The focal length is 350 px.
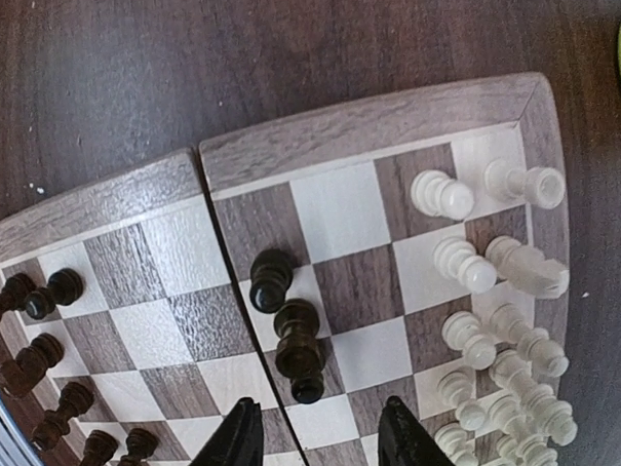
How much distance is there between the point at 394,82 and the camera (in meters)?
0.134

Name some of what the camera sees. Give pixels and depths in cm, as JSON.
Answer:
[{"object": "board", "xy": [371, 126], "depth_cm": 11.4}]

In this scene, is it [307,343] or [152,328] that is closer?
[307,343]

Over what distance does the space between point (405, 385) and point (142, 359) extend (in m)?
0.115

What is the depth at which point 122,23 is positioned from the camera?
123mm

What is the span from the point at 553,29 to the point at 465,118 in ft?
0.309

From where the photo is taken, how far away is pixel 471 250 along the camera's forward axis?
0.381ft

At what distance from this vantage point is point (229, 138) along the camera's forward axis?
11.3cm

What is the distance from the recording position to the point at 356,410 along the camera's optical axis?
0.462 ft

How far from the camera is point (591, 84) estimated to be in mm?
134

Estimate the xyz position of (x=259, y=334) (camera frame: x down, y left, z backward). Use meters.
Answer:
(0.039, 0.020, -0.130)

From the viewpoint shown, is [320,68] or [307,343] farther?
[320,68]

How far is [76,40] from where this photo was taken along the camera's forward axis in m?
0.123

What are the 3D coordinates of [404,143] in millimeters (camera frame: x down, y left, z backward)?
(-31, -33, -116)

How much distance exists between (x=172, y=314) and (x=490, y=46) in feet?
0.594

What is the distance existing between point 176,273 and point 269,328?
0.041 m

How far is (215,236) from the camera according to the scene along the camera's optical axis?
0.121 meters

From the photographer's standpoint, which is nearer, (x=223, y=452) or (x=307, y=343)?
(x=223, y=452)
